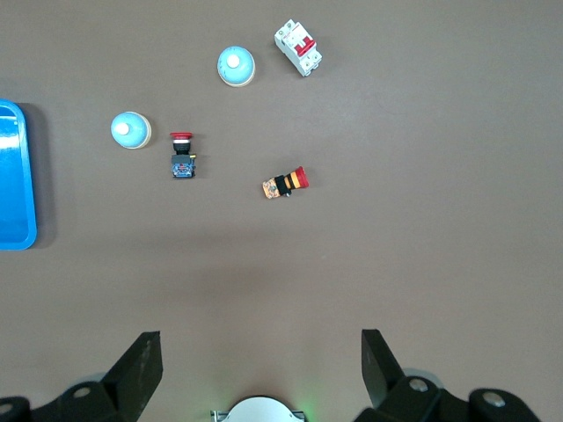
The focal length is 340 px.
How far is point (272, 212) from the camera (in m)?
0.627
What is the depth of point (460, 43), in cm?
57.9
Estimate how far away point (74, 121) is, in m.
0.605
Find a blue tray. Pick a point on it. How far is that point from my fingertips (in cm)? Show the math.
Where the fingertips would meet: pixel (261, 336), depth ≈ 16.4 cm
Blue tray: pixel (18, 226), depth ≈ 63.0 cm
Ahead = object depth - fingertip depth = 63.0 - 16.4 = 46.6 cm
Right of the fingertips ≈ -48.4 cm
Down from the fingertips ≈ -3.3 cm
Straight-line distance = √(ahead² + right² + down²) = √(46.6² + (-48.4)² + (-3.3)²) = 67.3 cm
